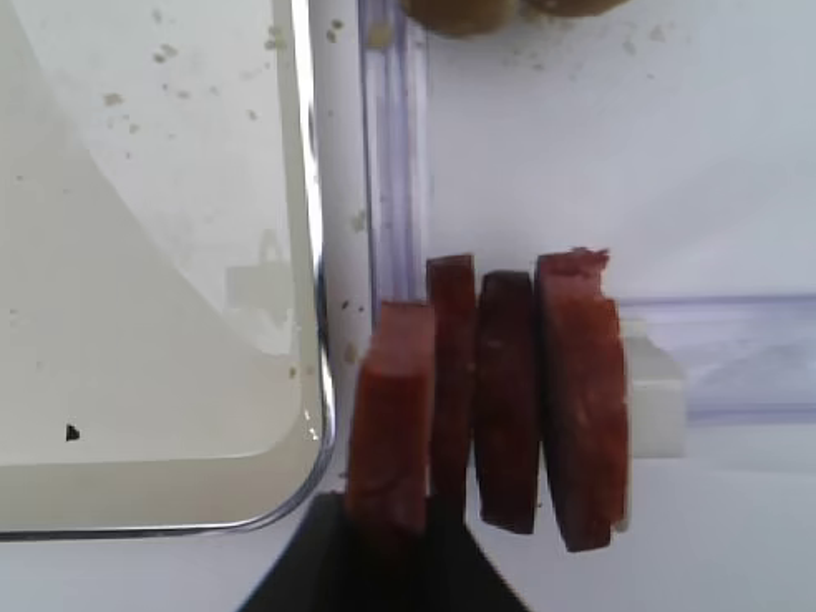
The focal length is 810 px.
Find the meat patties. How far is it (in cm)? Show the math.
Position in the image: (506, 398)
Endpoints: (506, 271), (506, 529)
Size in the image = 529 − 271 = 258 px
True size ≈ 5.5 cm
Depth = focal length × true size / size in the image = 810 × 5.5 / 258 = 17.3 cm
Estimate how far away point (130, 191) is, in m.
0.206
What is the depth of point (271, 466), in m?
0.221
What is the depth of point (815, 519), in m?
0.223
